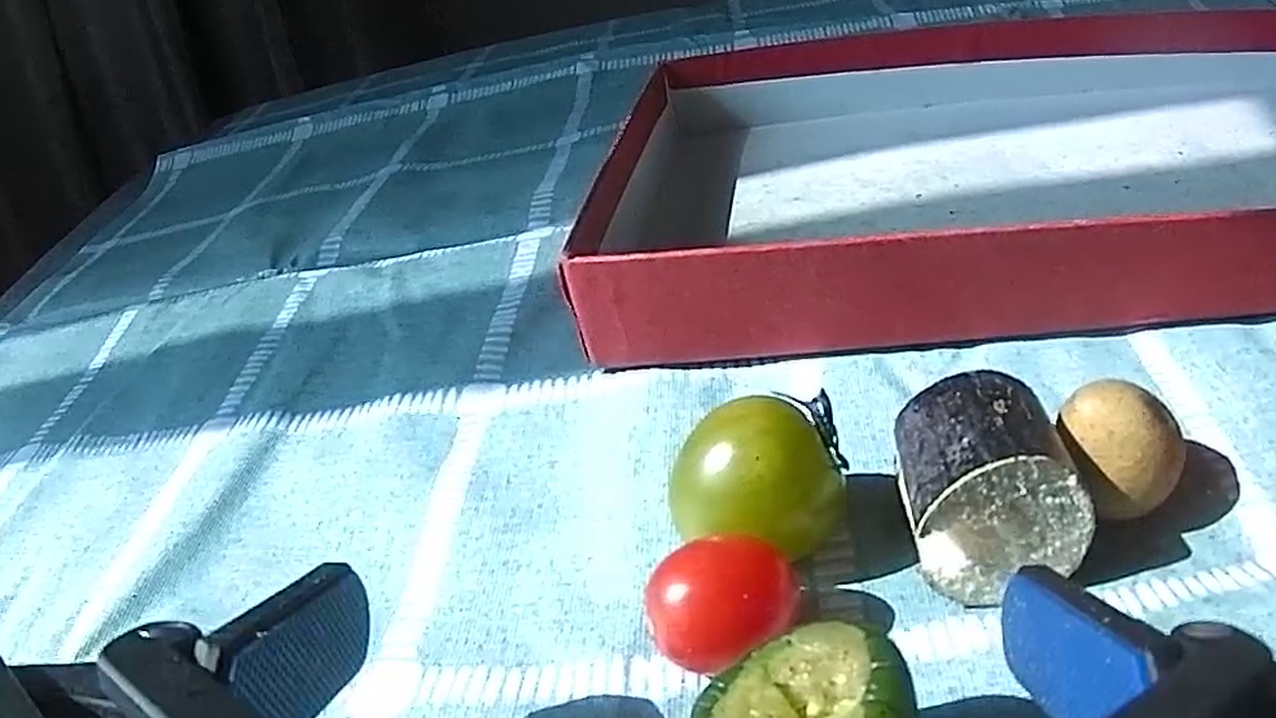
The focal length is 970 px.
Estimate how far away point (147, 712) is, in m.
0.077
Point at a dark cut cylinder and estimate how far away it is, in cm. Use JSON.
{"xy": [989, 508], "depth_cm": 16.2}
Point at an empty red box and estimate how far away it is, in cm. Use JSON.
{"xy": [1077, 281], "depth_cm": 23.0}
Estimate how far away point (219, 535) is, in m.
0.229
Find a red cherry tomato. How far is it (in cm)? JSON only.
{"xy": [720, 602], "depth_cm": 16.2}
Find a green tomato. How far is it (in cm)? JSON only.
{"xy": [755, 478], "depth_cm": 17.9}
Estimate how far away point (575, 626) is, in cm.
18.6
